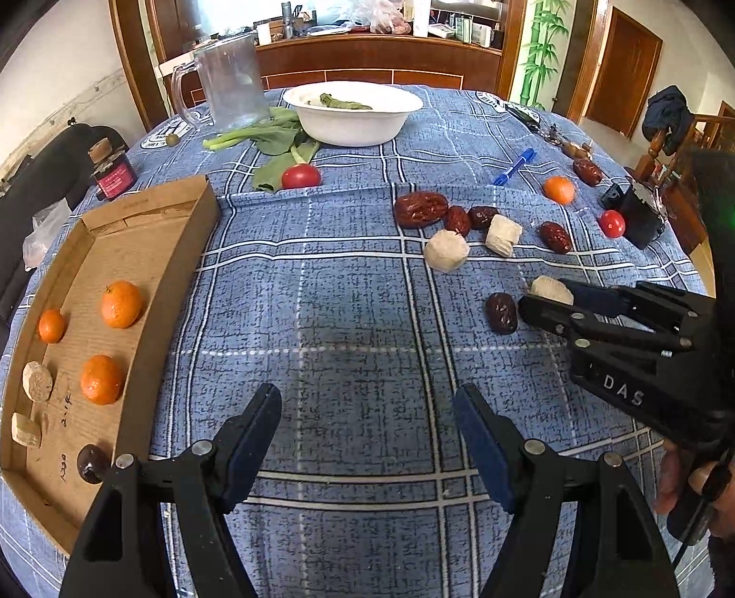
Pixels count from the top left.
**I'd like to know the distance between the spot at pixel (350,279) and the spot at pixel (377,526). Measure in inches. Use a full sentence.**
The 3D distance between the spot at pixel (350,279) and the spot at pixel (377,526) comes to 5.8in.

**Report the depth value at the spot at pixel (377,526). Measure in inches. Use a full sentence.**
The distance from the camera to the spot at pixel (377,526) is 4.3in.

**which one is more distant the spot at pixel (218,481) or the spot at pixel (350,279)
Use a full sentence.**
From the camera's viewpoint, the farther of the spot at pixel (218,481) and the spot at pixel (350,279) is the spot at pixel (350,279).

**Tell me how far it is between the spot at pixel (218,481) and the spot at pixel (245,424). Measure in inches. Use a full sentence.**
The Euclidean distance from the spot at pixel (218,481) to the spot at pixel (245,424) measures 0.9in.

